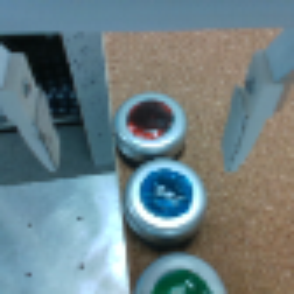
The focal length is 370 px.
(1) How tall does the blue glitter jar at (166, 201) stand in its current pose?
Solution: around 0.043 meters
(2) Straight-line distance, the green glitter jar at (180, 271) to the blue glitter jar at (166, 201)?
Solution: around 0.053 meters
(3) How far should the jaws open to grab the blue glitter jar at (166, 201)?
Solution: around 0.064 meters
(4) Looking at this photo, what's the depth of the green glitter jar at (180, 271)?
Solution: around 0.269 meters
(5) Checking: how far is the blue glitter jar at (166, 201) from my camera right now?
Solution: around 0.292 meters
